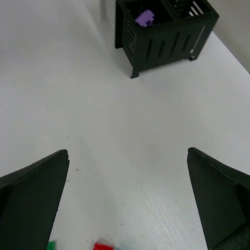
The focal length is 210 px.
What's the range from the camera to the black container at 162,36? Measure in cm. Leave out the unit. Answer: 40.3
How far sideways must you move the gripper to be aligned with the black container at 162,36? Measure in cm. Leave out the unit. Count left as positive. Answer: -6.1
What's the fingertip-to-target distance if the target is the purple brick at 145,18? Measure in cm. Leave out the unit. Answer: 32.4
